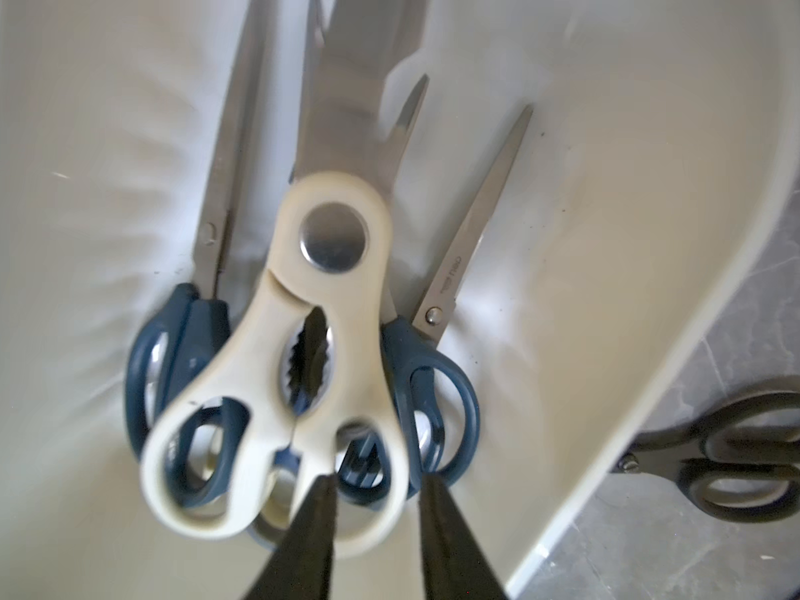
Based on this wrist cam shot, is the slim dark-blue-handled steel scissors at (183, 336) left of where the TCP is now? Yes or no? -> Yes.
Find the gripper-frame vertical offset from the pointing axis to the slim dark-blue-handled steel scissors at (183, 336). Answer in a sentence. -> In the gripper frame, the vertical correction needed to align with the slim dark-blue-handled steel scissors at (183, 336) is 2.6 cm up.
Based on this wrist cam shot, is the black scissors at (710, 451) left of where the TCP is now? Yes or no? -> No.
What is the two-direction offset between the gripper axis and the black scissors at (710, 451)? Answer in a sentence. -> The in-plane displacement from the gripper axis to the black scissors at (710, 451) amounts to 17.1 cm right and 5.1 cm down.
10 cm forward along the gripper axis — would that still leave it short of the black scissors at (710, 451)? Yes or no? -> No.
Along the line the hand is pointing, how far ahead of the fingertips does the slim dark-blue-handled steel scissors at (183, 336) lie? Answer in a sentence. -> The axial distance from the jaws to the slim dark-blue-handled steel scissors at (183, 336) is 3.6 cm.
